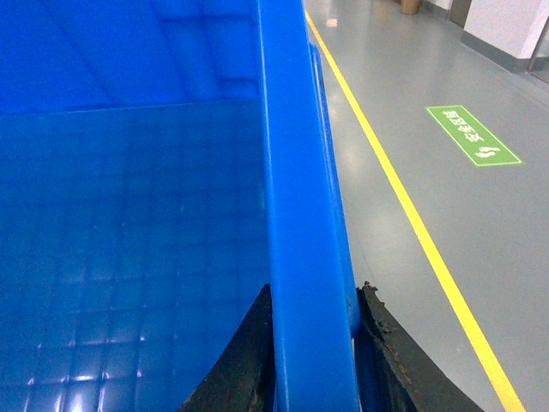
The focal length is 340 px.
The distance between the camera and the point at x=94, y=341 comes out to 213 mm.
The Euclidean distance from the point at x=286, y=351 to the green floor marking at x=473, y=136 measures 2329 mm.
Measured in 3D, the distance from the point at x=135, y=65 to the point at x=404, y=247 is 1396 mm.
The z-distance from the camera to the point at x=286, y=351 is 66 mm.
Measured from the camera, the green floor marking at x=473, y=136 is 2035 mm away.
